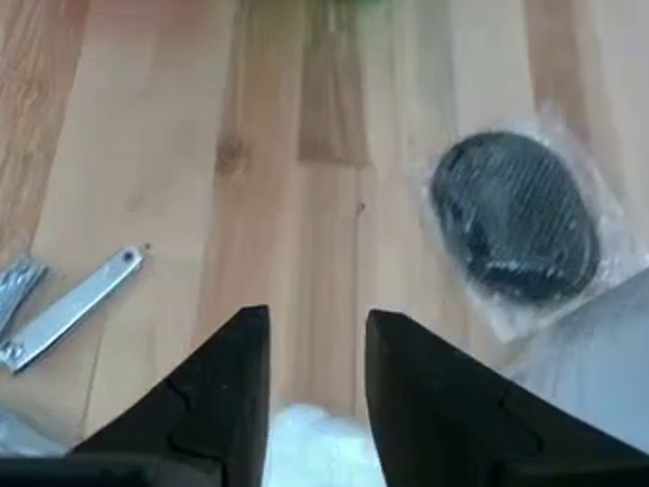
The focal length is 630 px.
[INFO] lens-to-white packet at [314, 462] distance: 10.1 in
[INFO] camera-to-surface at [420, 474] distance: 3.2 in
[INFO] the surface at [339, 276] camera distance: 12.3 in
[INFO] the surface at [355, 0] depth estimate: 15.0 in
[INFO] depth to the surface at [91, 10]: 14.3 in
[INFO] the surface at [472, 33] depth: 14.9 in
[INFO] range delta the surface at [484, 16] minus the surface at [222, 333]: 11.5 in
